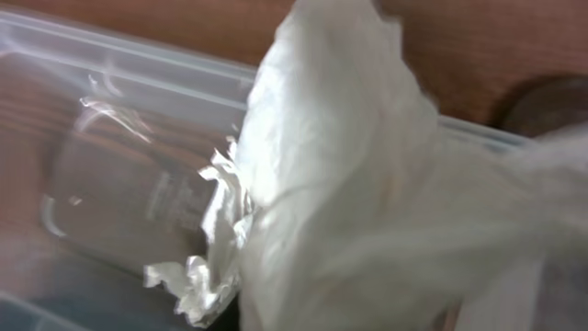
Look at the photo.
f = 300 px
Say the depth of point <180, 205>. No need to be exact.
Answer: 21 cm
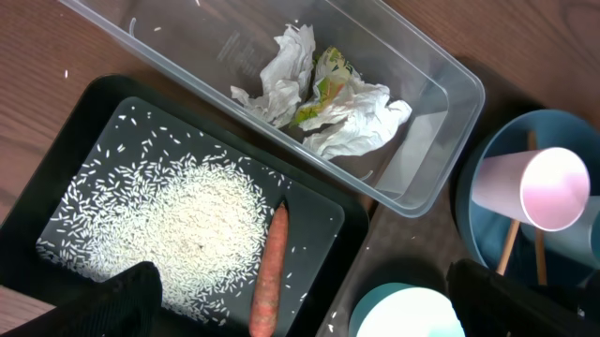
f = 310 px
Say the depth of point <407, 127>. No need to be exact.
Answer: 34 cm
